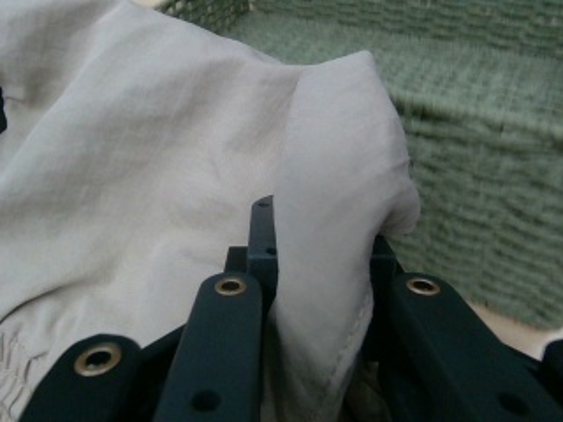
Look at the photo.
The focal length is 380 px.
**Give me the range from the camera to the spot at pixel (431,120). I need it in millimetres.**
151

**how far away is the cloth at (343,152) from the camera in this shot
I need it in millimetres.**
81

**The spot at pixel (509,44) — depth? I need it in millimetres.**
346

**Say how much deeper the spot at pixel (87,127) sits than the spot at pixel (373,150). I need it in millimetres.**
57

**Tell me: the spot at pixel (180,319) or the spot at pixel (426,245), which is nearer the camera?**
spot at pixel (180,319)

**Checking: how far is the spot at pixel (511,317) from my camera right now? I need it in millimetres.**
207

